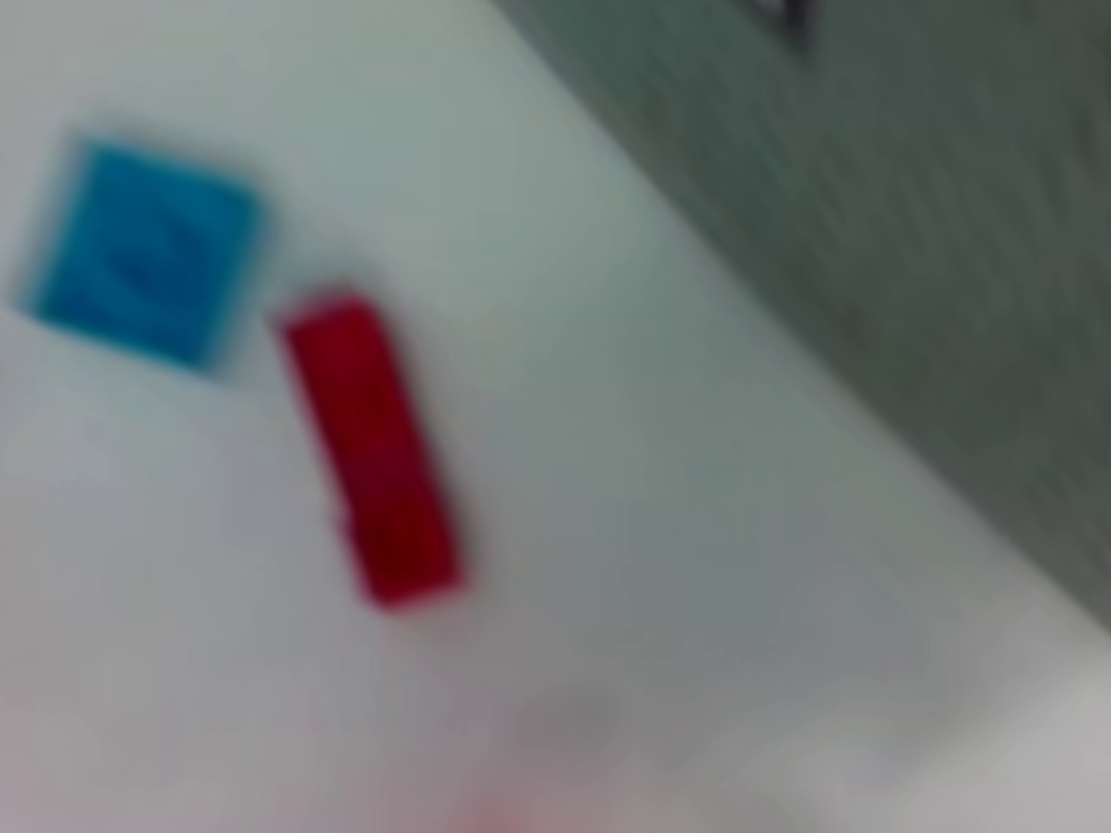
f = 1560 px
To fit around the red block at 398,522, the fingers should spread 0.6 inches.
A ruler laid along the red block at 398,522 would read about 1.9 inches.
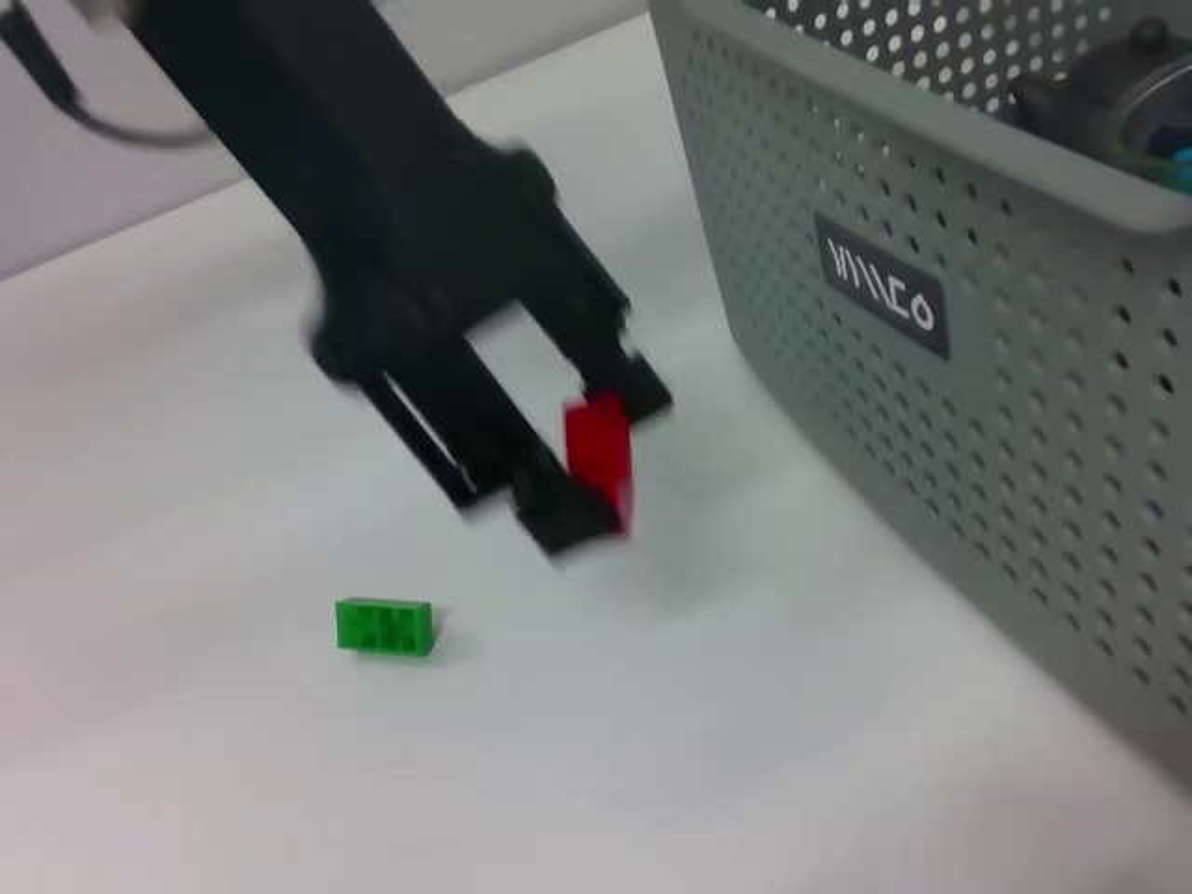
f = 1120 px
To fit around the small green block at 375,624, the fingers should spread 0.7 inches.
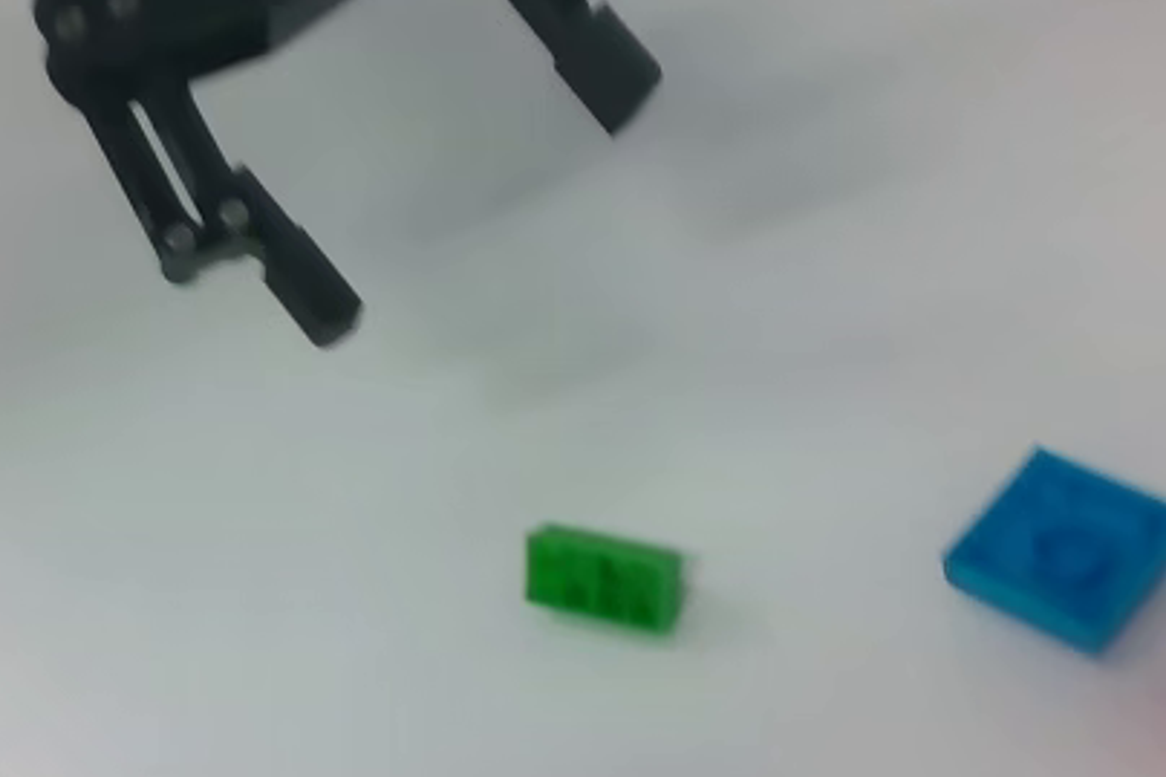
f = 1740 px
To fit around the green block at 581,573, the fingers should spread 0.6 inches.
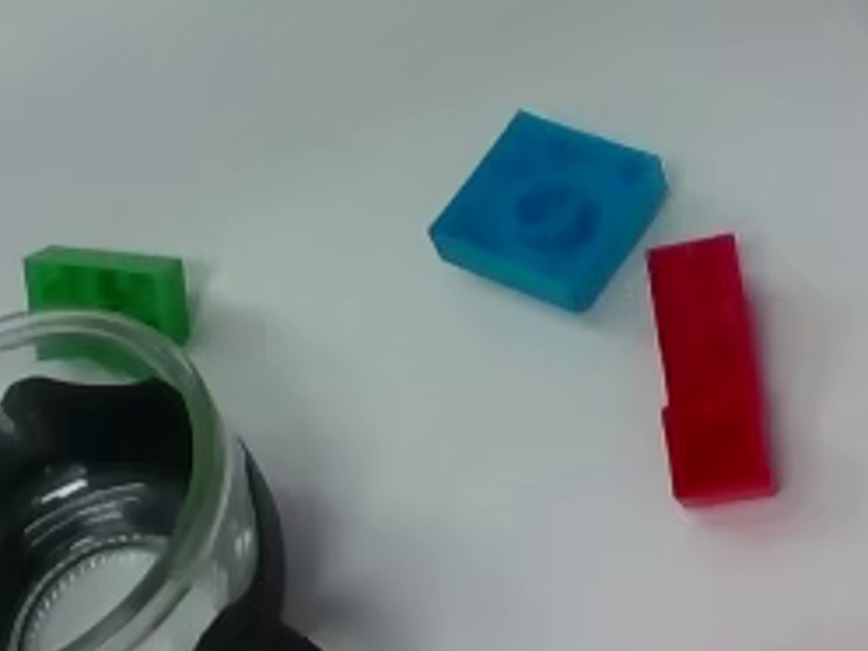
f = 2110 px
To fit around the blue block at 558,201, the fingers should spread 1.3 inches.
